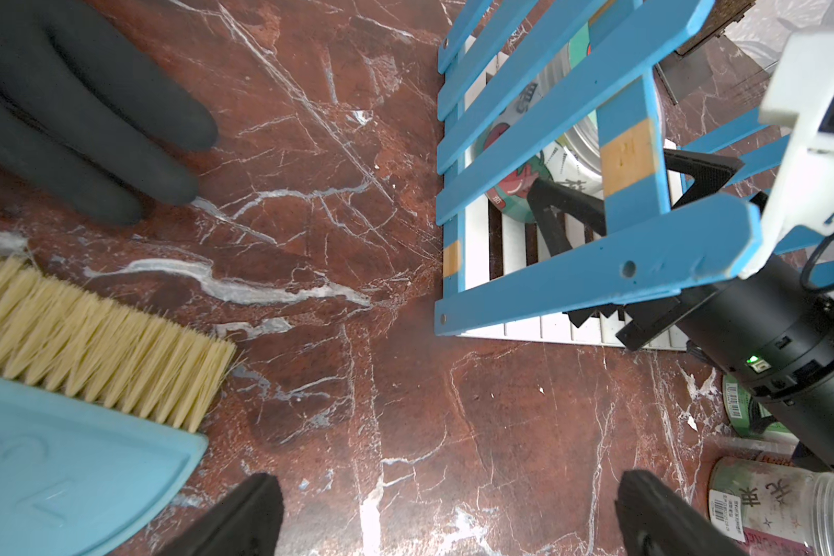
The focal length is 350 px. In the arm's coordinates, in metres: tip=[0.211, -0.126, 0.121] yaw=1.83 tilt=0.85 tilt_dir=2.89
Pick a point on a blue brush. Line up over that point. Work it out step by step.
Blue brush: at (84, 331)
Where the gripper would land: (347, 438)
Error right in the image ≈ -0.112 m
Error up in the image ≈ 0.045 m
Image right, in the arm's axes = (cos(yaw), sin(yaw)) = (cos(1.83), sin(1.83)) = (-0.256, 0.967)
Image up, in the arm's axes = (-sin(yaw), cos(yaw)) = (-0.967, -0.256)
Move = error right × image right + error up × image up = -0.112 × (-0.256, 0.967) + 0.045 × (-0.967, -0.256) = (-0.015, -0.120) m
Goal = tip + move = (0.211, -0.126) + (-0.015, -0.120) = (0.196, -0.246) m
Length of the move = √((-0.015)² + (-0.120)²) = 0.121 m
Lined up already (within 0.02 m)? 0.121 ≥ 0.02, so no
